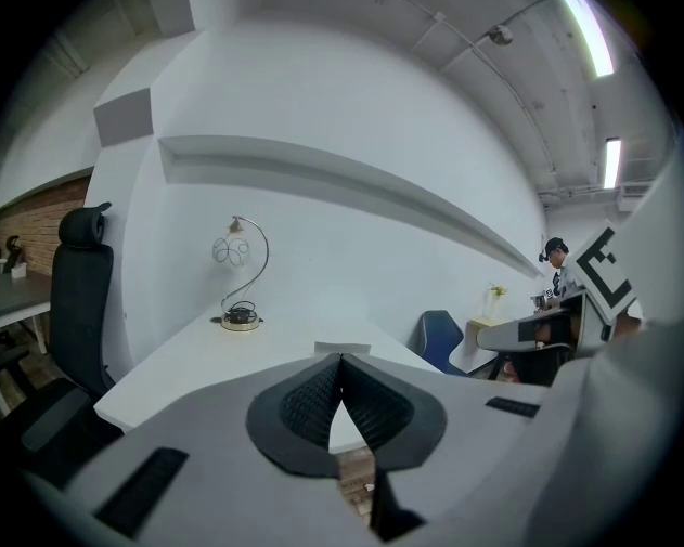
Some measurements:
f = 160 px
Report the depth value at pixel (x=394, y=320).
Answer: 922 mm, roughly.
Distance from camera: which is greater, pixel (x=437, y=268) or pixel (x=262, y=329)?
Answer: That would be pixel (x=437, y=268).
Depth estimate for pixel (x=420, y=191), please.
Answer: 763 mm from the camera.
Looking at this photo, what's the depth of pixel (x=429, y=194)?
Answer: Looks like 772 mm.
